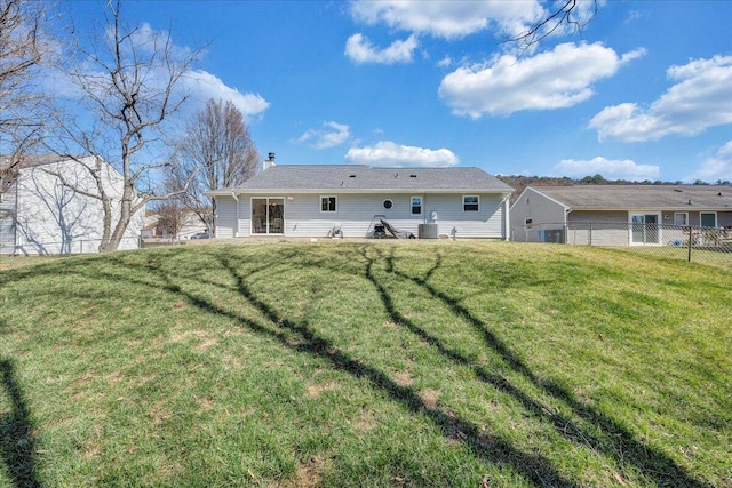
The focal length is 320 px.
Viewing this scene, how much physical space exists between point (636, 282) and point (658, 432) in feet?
13.8

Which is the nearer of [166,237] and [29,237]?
[29,237]

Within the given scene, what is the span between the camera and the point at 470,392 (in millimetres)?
2668

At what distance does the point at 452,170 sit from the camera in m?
18.6

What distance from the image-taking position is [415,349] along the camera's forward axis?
11.0 ft

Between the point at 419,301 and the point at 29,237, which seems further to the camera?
the point at 29,237

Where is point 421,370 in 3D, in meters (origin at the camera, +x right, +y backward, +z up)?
(0.52, -2.97, -1.18)

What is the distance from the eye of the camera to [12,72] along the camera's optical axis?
8.20 metres

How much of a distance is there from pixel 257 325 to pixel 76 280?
13.5ft

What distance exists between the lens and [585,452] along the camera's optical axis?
2.08m

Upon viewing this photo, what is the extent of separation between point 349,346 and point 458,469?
1.66m

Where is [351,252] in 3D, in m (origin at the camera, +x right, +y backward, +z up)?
(-0.35, -7.83, -0.20)

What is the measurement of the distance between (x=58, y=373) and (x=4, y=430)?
79 centimetres

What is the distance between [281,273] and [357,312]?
224 centimetres

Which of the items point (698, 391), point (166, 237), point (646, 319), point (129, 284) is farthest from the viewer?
point (166, 237)

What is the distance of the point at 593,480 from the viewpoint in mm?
1881

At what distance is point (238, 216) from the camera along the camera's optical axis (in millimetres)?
15766

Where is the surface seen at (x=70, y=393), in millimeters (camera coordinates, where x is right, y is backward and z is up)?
(-2506, -2711, -1270)

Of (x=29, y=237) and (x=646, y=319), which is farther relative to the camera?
(x=29, y=237)

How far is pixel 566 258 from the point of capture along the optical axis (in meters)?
7.18

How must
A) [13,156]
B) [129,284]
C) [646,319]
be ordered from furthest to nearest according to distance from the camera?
[13,156] > [129,284] > [646,319]

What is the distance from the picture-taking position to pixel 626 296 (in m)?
4.83

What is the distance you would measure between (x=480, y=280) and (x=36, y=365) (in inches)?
226
